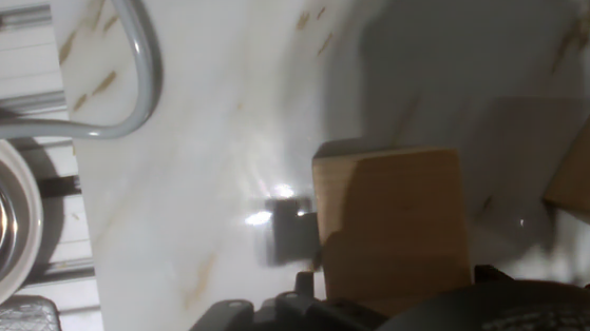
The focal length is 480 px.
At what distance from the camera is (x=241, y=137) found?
25.4cm

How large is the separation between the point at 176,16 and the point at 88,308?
164mm

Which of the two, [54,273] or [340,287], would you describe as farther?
[54,273]

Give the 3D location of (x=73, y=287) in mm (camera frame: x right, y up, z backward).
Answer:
(-120, -66, -263)

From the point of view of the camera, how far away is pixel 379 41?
24.9 cm

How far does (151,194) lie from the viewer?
257 millimetres

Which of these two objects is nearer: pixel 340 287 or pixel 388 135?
pixel 340 287

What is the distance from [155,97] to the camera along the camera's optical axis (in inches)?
10.02

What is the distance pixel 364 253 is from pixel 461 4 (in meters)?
0.142

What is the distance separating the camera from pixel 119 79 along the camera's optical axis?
25.5 cm

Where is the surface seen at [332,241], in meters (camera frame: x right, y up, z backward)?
(0.016, -0.031, -0.195)

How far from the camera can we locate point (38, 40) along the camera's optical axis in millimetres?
256

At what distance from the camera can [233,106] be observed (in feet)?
0.831

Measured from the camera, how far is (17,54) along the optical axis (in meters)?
0.257

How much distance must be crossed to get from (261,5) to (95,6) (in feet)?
0.282

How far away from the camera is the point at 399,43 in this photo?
0.815ft

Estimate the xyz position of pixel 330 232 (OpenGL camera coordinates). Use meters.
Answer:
(0.015, -0.028, -0.195)

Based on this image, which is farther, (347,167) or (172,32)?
(172,32)

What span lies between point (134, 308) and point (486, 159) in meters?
0.204

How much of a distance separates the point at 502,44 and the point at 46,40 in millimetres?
238

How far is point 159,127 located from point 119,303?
0.097m
